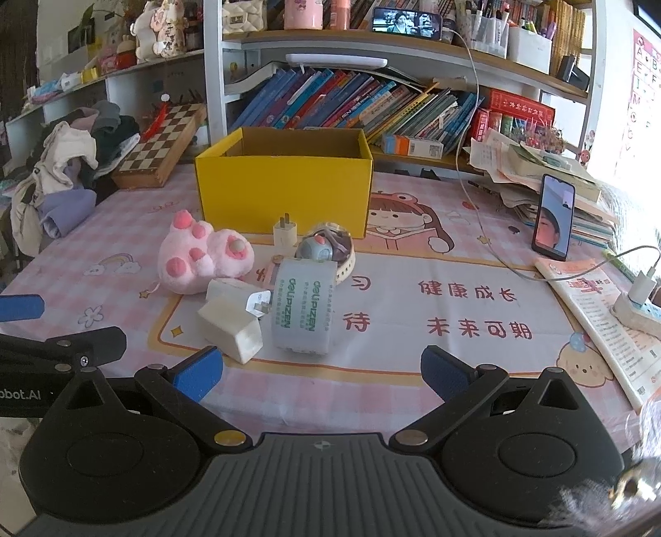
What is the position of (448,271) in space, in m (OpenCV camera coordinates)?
(0.169, -0.005, 0.384)

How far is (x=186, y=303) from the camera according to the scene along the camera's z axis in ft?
1.055

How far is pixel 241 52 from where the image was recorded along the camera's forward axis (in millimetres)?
732

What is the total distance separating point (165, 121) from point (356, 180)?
58.7 centimetres

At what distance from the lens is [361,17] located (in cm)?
52.7

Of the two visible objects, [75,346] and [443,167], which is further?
[443,167]

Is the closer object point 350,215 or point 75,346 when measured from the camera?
point 75,346

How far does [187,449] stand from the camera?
0.163ft

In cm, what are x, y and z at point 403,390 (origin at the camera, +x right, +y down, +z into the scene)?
(7.1, 10.0, 24.6)

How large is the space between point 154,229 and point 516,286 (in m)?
0.557

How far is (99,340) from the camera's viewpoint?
0.400 feet

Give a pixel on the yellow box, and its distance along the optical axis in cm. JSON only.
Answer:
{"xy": [283, 188], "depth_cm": 39.2}

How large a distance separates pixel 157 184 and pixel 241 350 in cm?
51.2

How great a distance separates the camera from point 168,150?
590 millimetres

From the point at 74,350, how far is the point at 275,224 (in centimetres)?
32.7

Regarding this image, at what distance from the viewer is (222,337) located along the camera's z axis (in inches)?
9.96

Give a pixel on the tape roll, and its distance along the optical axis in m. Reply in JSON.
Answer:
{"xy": [305, 305], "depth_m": 0.229}

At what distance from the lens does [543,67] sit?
443 millimetres

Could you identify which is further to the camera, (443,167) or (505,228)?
(443,167)
